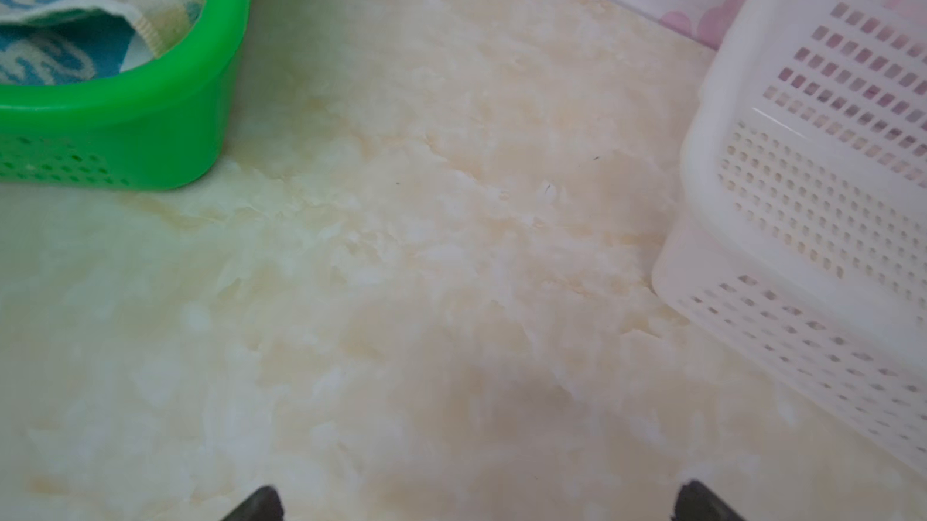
Prompt: To centre the cloth seen at 32,4 in a zoomed-in view, which direction should the image itself be dragged, left or right?
A. left
B. right
Response: B.

Prompt: If the green basket seen at 134,129 were nudged away from the picture's centre line, which way would it travel, right or left?
A. right
B. left
Response: B.

Prompt: If a marble started at the cloth seen at 32,4 and rolled straight toward the right edge of the photo, would it cross the photo's centre line?
A. yes
B. no
Response: A.

